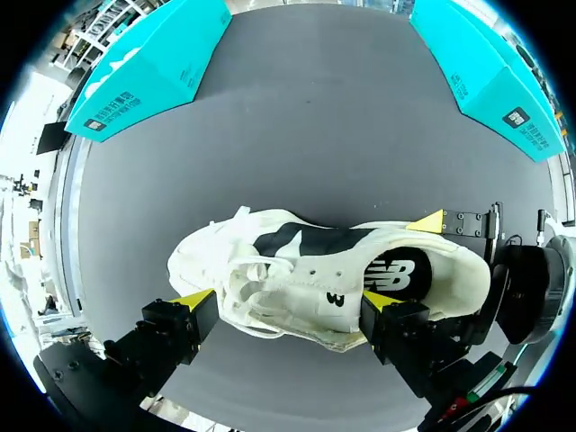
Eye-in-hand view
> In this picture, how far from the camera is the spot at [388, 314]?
69 millimeters
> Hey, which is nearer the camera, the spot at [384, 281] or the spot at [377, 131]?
The spot at [384, 281]
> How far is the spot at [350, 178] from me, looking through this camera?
194 millimeters
